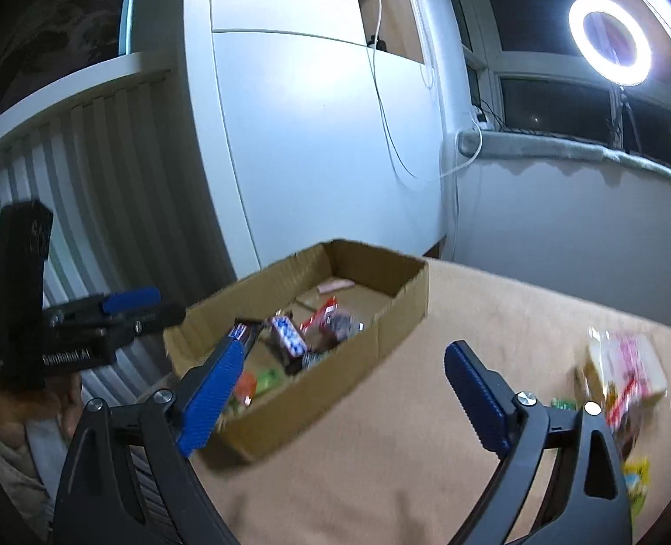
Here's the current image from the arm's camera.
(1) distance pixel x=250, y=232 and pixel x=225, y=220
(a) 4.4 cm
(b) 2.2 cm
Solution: a
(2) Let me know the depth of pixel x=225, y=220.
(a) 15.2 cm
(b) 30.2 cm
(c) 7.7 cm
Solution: b
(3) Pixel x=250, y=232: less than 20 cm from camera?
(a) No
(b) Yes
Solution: a
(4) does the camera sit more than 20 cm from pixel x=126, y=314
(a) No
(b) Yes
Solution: a
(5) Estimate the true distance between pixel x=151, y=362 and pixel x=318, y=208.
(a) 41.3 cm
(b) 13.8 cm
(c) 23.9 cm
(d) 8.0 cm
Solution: a
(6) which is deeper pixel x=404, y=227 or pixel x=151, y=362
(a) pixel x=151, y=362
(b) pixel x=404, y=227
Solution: b
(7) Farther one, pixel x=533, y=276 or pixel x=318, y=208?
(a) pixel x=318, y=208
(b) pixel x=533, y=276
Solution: b
